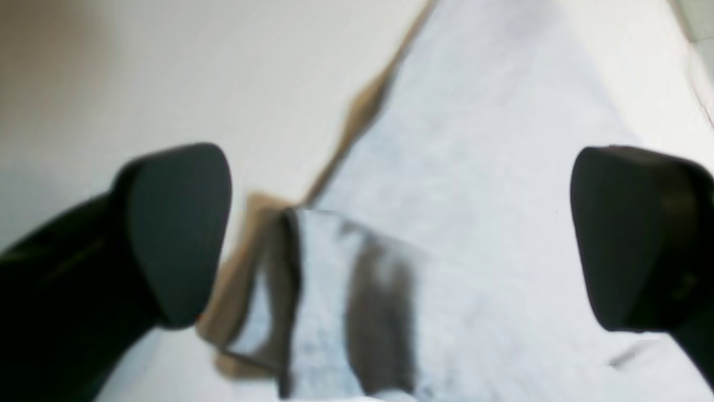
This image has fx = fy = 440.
pixel <83, 160> observed depth: 16.6 centimetres
pixel <42, 213> observed depth: 15.8 centimetres
pixel <508, 88> observed depth: 29.5 centimetres
